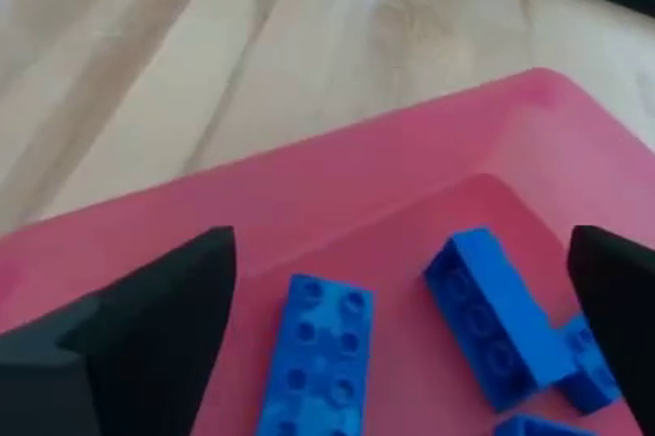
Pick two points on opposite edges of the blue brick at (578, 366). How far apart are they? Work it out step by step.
Physical size: about 3.2 cm
Edges: (561, 331), (599, 409)
Size in pixels = sqrt((599 - 561)^2 + (409 - 331)^2) = 87 px
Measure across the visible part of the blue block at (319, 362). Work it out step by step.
Physical size: about 3.1 cm
Edges: (273, 359), (367, 367)
Size in pixels = sqrt((367 - 273)^2 + (367 - 359)^2) = 94 px
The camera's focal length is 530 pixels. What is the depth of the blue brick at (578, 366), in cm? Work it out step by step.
Depth = focal length * physical size / size in pixels = 530 * 3.2 / 87 = 19.5 cm
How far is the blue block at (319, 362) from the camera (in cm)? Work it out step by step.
Depth = focal length * physical size / size in pixels = 530 * 3.1 / 94 = 17.5 cm
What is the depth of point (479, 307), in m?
0.20
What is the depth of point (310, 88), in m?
0.30
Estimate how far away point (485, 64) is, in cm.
36.6
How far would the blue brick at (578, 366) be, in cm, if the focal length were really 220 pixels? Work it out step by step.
Depth = focal length * physical size / size in pixels = 220 * 3.2 / 87 = 8.1 cm
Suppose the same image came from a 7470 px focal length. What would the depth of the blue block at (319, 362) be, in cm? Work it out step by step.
Depth = focal length * physical size / size in pixels = 7470 * 3.1 / 94 = 246.4 cm
